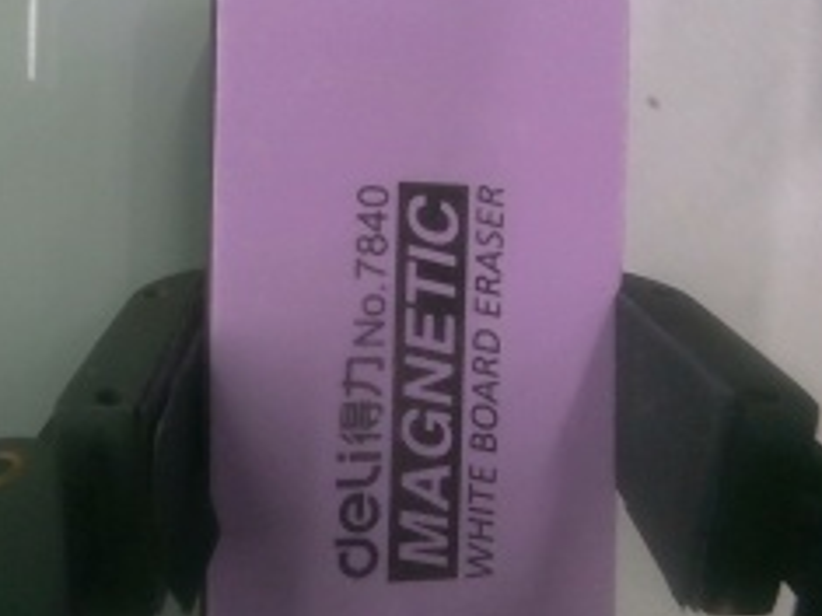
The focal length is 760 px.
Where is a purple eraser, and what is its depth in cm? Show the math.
Pixel: (424, 29)
Endpoints: (210, 299), (609, 308)
Apparent span = √((609 - 210)² + (308 - 299)²) = 399 px
Physical span ≈ 4.3 cm
Distance from the camera = focal length × physical span / apparent span = 760 × 4.3 / 399 = 8.2 cm
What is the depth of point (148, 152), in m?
0.100
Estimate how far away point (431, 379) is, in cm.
8.0
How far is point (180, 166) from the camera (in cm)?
10.1
